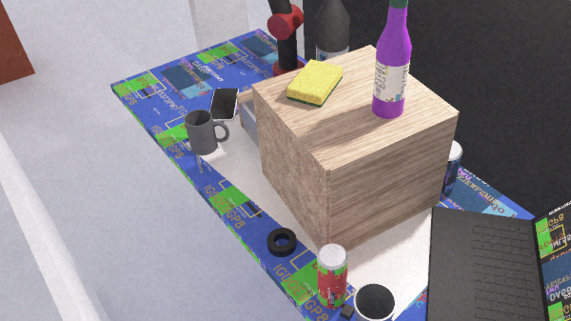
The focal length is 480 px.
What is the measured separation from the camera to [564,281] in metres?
0.839

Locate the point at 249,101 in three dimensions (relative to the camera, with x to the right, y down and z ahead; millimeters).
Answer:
(-87, -146, 1206)

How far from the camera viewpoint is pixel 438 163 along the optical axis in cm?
95.5

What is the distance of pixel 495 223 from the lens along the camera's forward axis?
0.994 m

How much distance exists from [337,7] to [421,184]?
1.642 ft

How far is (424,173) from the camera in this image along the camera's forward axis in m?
0.953

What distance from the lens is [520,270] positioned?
910 millimetres

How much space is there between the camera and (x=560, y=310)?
2.682ft

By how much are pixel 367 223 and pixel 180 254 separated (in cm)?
125.1

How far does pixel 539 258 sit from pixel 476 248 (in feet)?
0.394

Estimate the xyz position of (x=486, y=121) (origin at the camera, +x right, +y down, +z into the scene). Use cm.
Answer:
(54.5, -10.5, 126.4)

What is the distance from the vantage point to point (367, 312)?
86.1 cm

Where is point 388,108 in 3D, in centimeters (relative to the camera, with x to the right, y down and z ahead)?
(18.8, -9.5, 86.6)

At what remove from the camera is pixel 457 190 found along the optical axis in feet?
3.554

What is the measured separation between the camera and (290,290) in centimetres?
93.5
